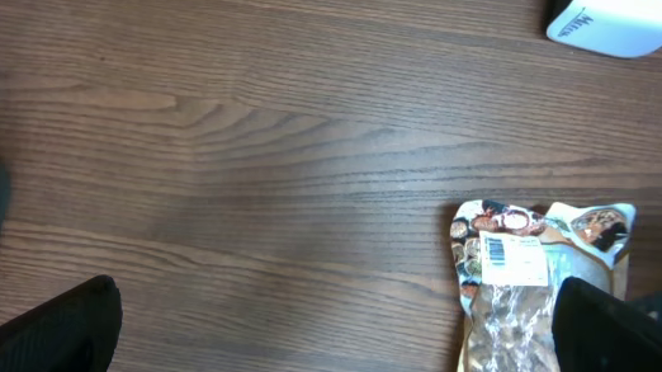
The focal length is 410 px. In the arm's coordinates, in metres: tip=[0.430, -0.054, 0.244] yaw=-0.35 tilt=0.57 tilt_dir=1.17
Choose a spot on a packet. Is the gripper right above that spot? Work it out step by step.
Packet: at (520, 248)
Going straight down, the gripper lands at: (320, 228)
Offset right in the picture ≈ 0.163 m
Offset up in the picture ≈ -0.014 m
Picture right, in the arm's axes = (cos(yaw), sin(yaw)) = (cos(-0.35), sin(-0.35)) = (0.939, -0.343)
Picture up, in the arm's axes = (-sin(yaw), cos(yaw)) = (0.343, 0.939)
Move = offset right × picture right + offset up × picture up = 0.163 × (0.939, -0.343) + (-0.014) × (0.343, 0.939) = (0.148, -0.069) m
Target = tip + move = (0.430, -0.054) + (0.148, -0.069) = (0.578, -0.123) m
Length of the move = √(0.148² + (-0.069)²) = 0.163 m
Lined up (within 0.02 m)? 0.163 ≥ 0.02, so no
